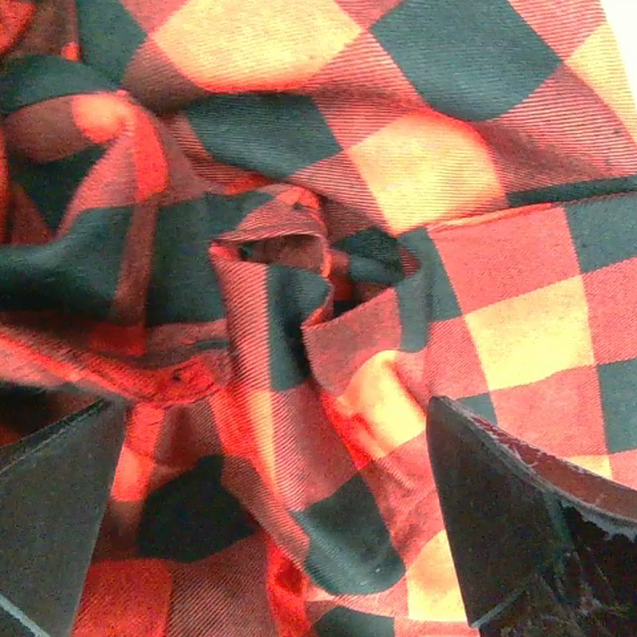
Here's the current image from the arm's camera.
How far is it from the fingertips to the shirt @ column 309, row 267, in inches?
1.8 in

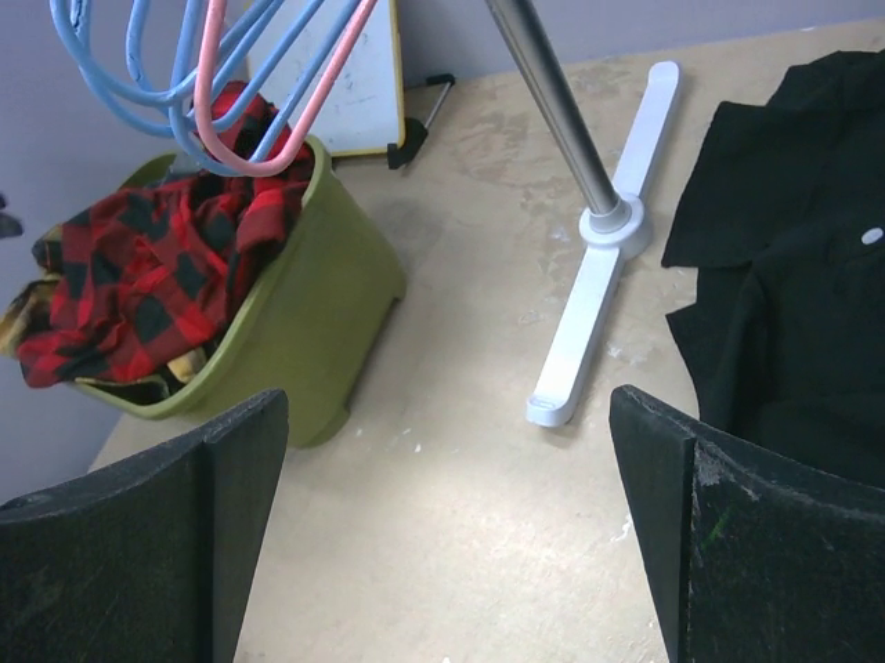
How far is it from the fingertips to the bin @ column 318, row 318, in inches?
13.1 in

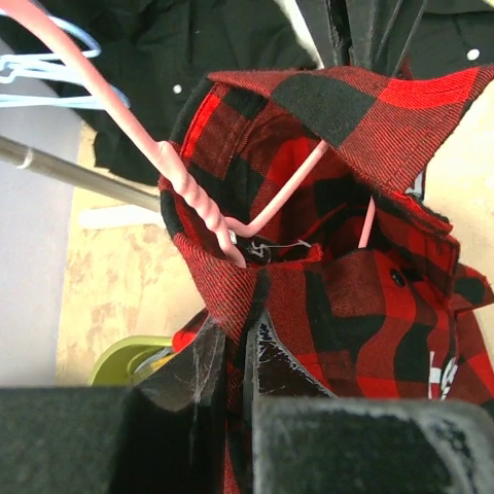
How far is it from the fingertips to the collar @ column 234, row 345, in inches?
1.4 in

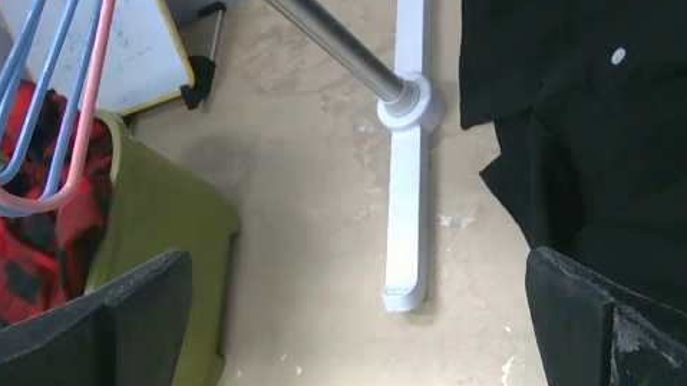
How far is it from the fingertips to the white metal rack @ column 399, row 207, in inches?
12.9 in

